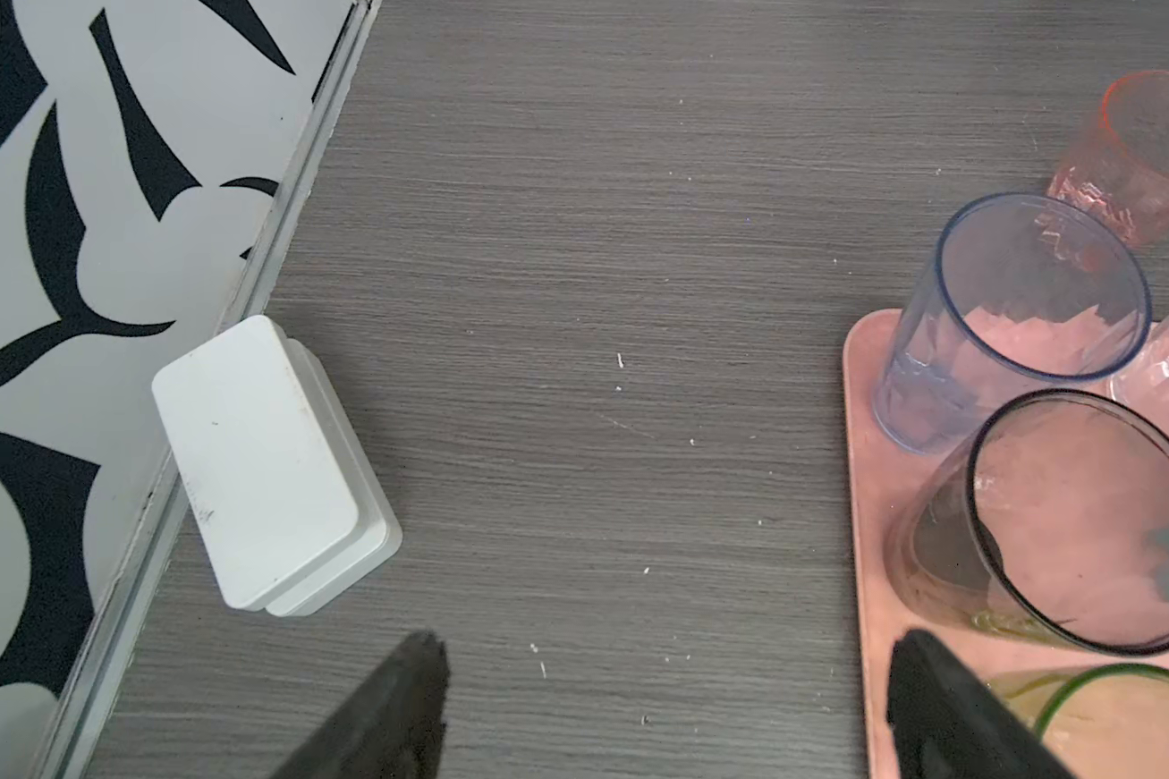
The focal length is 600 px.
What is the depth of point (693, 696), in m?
0.307
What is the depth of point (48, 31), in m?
0.327
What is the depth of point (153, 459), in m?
0.402
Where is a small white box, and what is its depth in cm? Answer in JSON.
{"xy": [297, 519], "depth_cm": 29.3}
